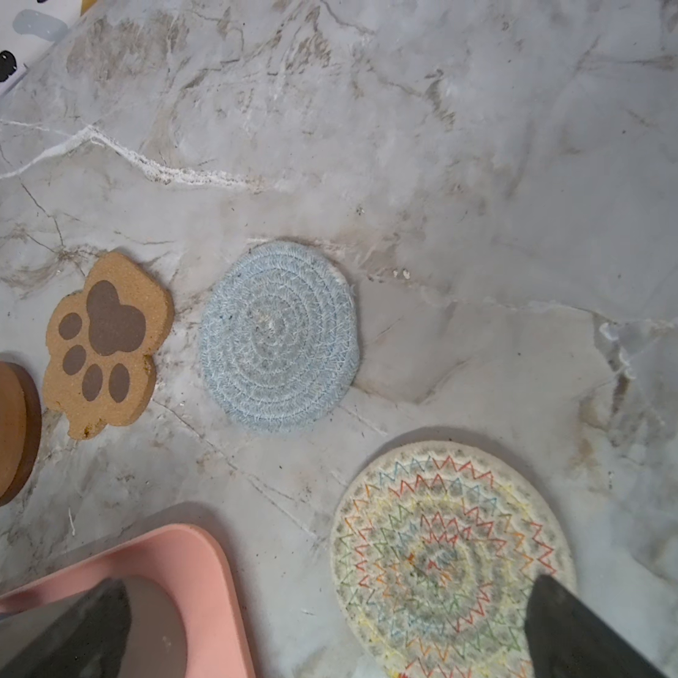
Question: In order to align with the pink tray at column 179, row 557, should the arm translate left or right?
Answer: left

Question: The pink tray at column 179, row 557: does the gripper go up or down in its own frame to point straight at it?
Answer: down

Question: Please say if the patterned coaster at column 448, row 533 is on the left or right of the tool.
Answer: right

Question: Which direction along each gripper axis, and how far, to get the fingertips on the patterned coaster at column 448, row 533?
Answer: right: 0.054 m, down: 0.061 m, forward: 0.074 m

